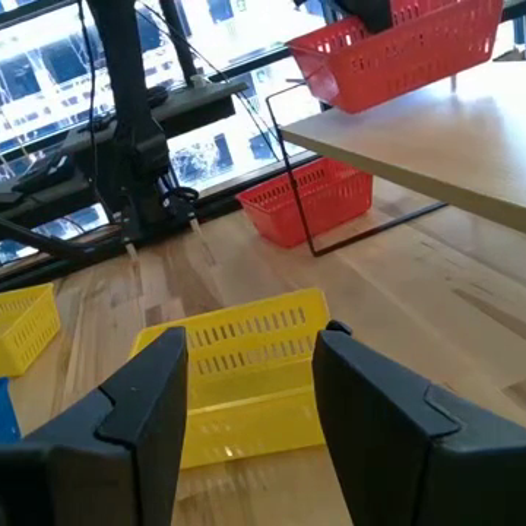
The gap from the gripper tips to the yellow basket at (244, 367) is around 292 millimeters.
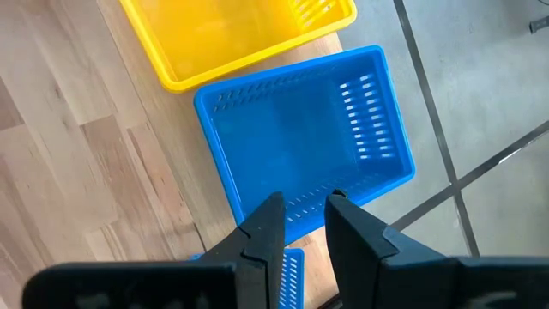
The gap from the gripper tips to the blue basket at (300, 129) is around 155 millimeters.
